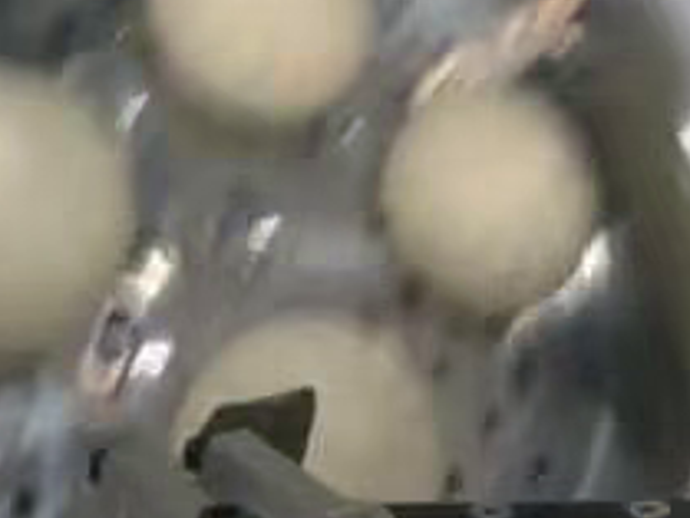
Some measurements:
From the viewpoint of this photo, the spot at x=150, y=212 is 33cm away.
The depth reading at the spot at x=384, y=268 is 34cm.
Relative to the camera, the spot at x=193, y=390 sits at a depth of 31cm.
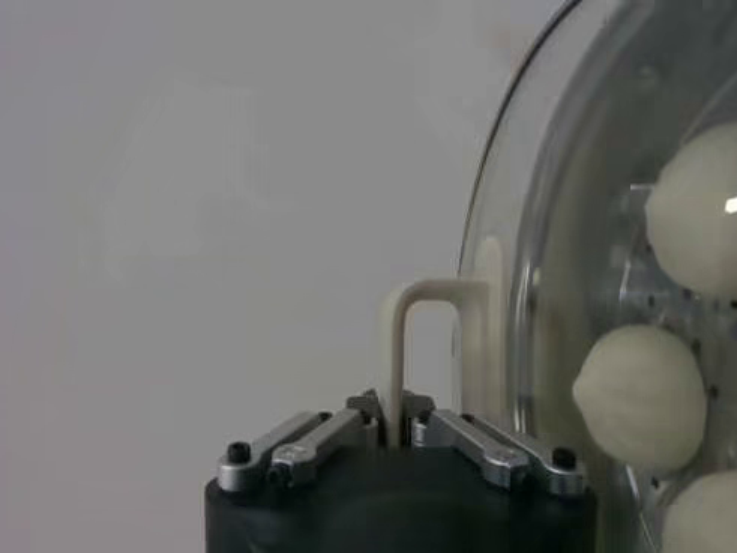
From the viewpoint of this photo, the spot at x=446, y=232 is 53cm away.
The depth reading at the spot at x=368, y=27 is 54cm.
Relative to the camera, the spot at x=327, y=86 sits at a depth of 53cm.
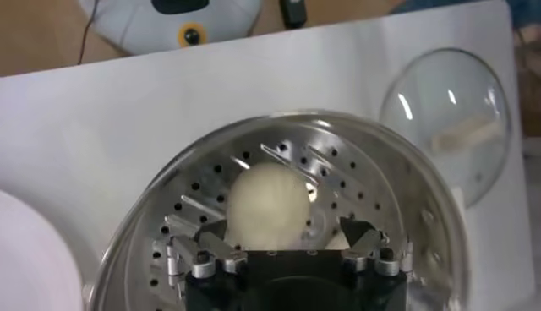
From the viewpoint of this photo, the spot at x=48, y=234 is 33cm away.
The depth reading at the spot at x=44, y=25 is 97cm.
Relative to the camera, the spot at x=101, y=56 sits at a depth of 99cm.
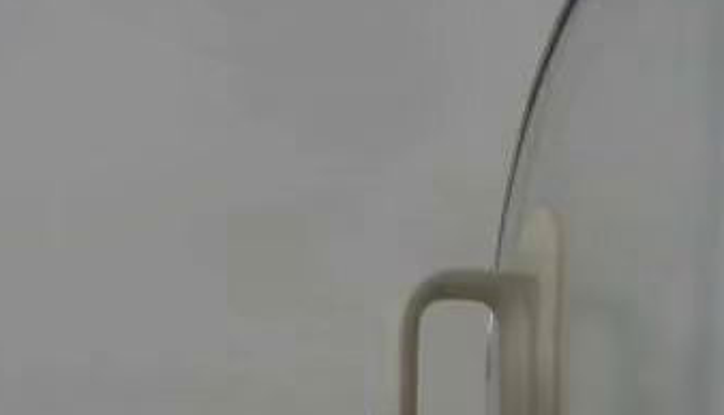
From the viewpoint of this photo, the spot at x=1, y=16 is 61cm away.
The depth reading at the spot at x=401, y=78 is 59cm.
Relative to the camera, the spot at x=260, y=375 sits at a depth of 60cm.
